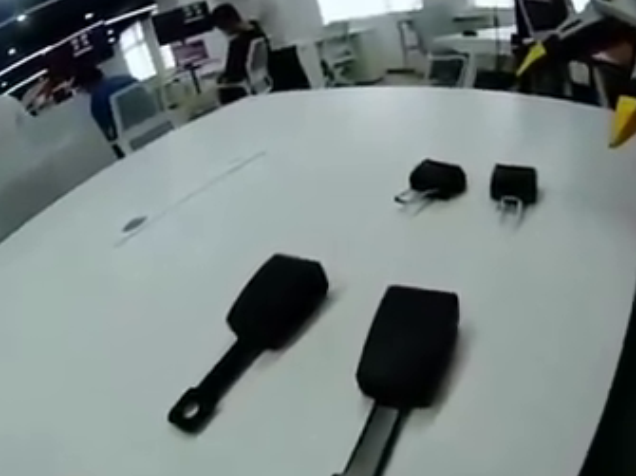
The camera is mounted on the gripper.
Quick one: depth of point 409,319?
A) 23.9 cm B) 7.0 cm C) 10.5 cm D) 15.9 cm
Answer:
A) 23.9 cm
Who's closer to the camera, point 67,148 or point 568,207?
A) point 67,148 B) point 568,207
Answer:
B) point 568,207
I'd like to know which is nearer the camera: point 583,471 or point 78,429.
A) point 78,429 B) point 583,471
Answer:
B) point 583,471
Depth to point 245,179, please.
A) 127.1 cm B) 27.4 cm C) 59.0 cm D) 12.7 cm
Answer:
C) 59.0 cm
